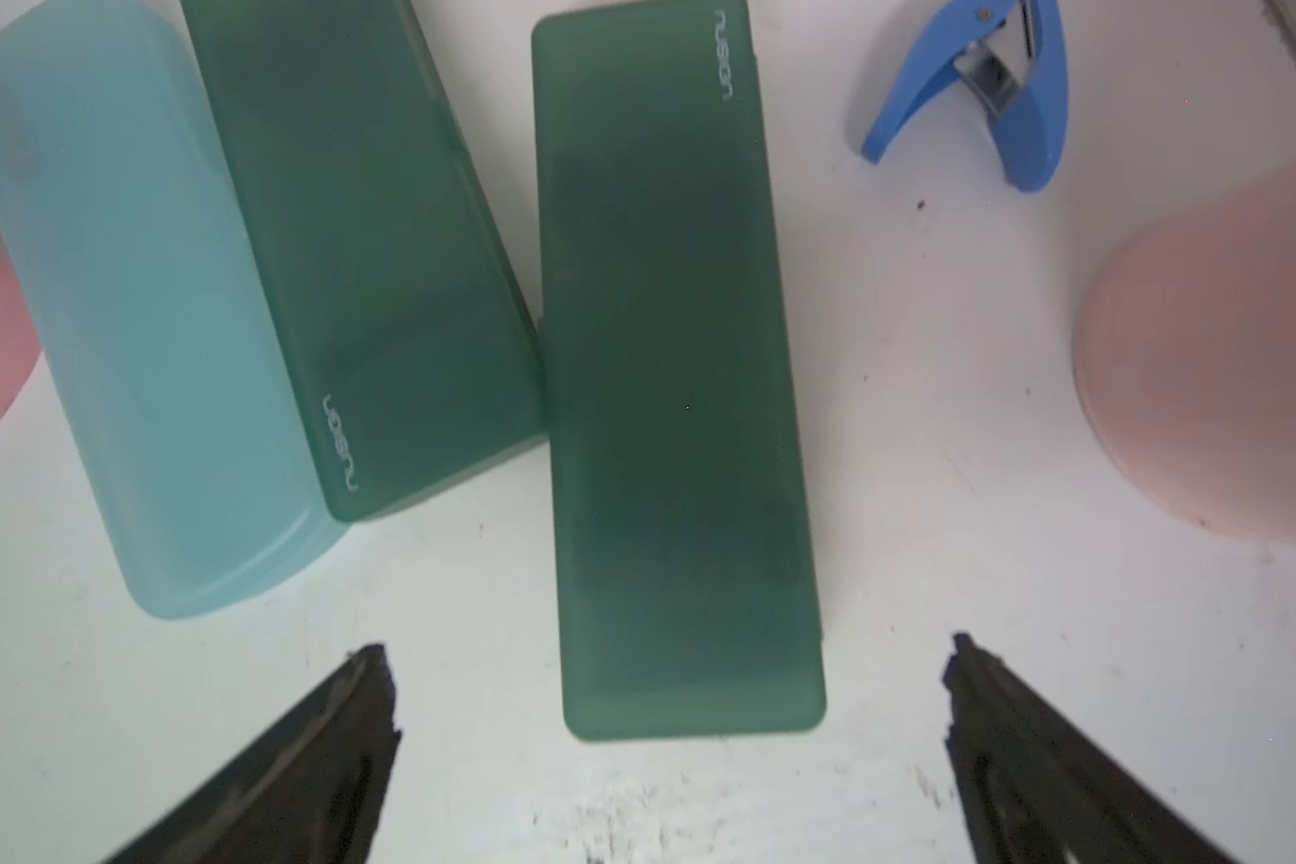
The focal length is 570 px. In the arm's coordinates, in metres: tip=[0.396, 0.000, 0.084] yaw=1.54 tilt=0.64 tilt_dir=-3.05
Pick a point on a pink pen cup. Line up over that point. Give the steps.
Pink pen cup: pixel (1290, 344)
Where the gripper would land: (694, 602)
Error right in the image ≈ 0.117 m
Error up in the image ≈ 0.056 m
Image right, in the arm's axes = (cos(yaw), sin(yaw)) = (cos(1.54), sin(1.54)) = (0.031, 1.000)
Image up, in the arm's axes = (-sin(yaw), cos(yaw)) = (-1.000, 0.031)
Move = error right × image right + error up × image up = 0.117 × (0.031, 1.000) + 0.056 × (-1.000, 0.031) = (-0.052, 0.119) m
New position = tip + move = (0.396, 0.000) + (-0.052, 0.119) = (0.344, 0.119) m
Distance to move = √((-0.052)² + 0.119²) = 0.130 m
Lined up to begin with (within 0.02 m)? 0.130 ≥ 0.02, so no
